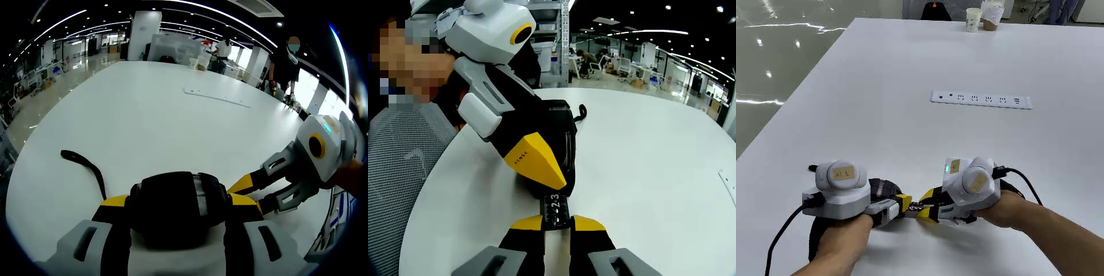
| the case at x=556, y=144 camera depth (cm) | 12 |
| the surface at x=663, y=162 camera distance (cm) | 17 |
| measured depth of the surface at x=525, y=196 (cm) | 14 |
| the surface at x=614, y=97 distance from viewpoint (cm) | 42 |
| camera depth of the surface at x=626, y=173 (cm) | 16 |
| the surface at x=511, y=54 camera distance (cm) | 12 |
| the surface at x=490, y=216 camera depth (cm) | 12 |
